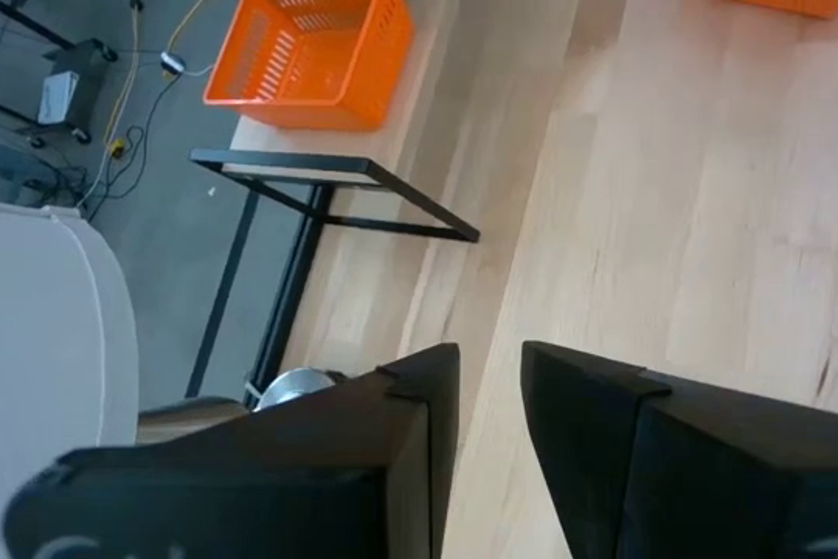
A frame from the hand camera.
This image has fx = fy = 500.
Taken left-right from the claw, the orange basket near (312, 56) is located twelve centimetres to the left.
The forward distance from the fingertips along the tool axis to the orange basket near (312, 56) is thirty-seven centimetres.
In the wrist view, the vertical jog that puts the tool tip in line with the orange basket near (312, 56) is nine centimetres up.
